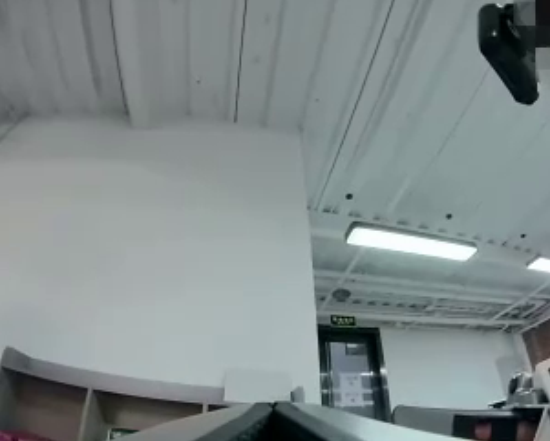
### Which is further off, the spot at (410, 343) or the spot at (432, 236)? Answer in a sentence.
Between the spot at (410, 343) and the spot at (432, 236), the object deeper in the scene is the spot at (410, 343).

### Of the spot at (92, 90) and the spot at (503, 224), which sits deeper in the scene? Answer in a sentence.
Of the pair the spot at (92, 90) and the spot at (503, 224), the one farther out is the spot at (503, 224).

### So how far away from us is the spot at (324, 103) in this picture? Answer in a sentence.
From the lens, the spot at (324, 103) is about 1.73 m away.

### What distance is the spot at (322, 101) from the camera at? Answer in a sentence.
The range from the camera to the spot at (322, 101) is 1.72 m.

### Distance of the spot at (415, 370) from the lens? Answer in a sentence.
From where the picture was taken, the spot at (415, 370) is about 3.26 m away.

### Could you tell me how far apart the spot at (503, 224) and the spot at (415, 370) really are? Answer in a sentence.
The segment joining the spot at (503, 224) and the spot at (415, 370) has a length of 2.28 m.

